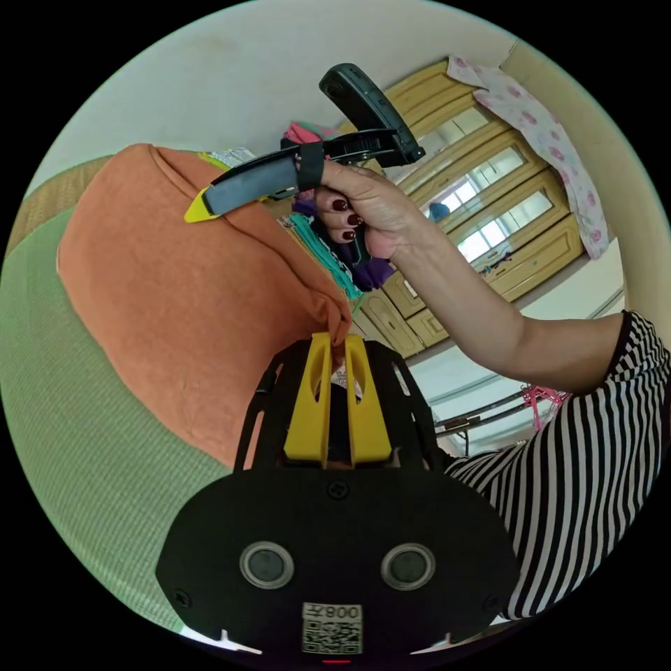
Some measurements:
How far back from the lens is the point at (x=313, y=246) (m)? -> ~0.666 m
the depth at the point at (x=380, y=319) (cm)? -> ~171.7 cm
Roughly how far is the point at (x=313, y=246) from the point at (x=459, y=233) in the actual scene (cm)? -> ~121.7 cm
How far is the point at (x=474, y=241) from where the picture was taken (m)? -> ~1.166 m
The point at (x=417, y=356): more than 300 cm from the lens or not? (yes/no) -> no
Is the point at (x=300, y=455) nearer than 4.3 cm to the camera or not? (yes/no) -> no
